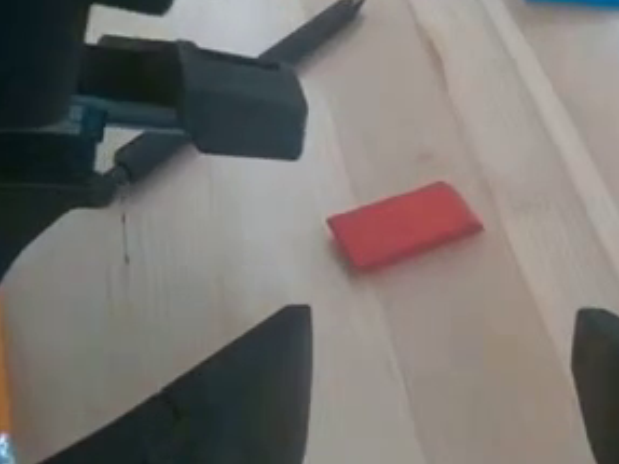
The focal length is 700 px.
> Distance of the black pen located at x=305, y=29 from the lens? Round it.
about 0.28m
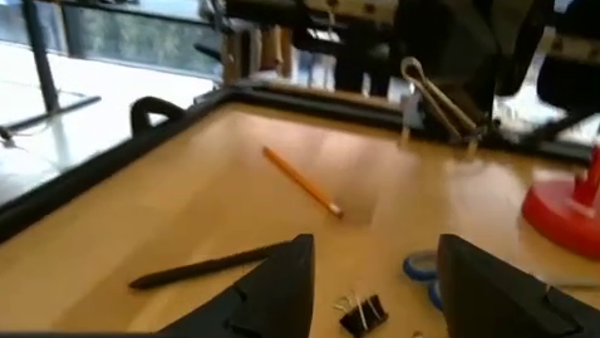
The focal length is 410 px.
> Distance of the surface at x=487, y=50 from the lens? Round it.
about 0.15m
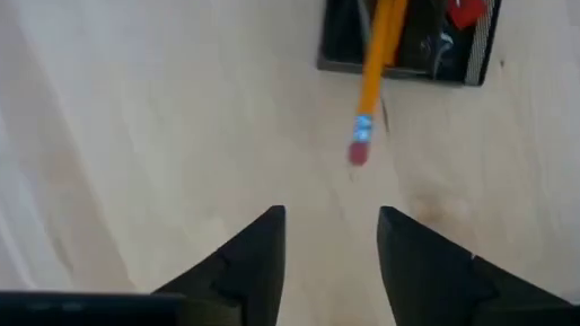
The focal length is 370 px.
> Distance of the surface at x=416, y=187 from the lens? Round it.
about 0.28m
